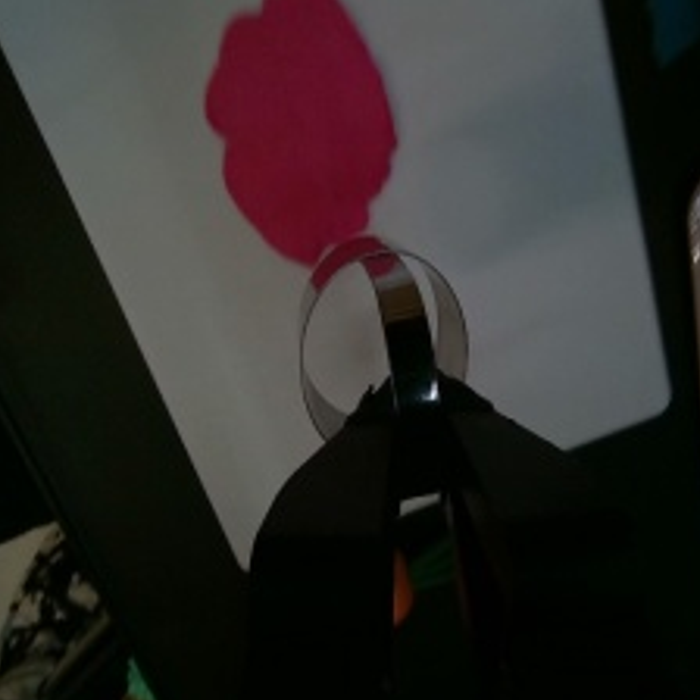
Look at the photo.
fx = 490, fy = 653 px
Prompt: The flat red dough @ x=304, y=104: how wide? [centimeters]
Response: Roughly 8.3 cm.

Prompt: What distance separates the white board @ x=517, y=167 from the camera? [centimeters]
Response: I'd estimate 24.0 cm.

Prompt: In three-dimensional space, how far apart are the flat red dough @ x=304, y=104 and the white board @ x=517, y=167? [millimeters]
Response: They're about 107 mm apart.

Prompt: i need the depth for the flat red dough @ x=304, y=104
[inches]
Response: Looks like 9.4 in.

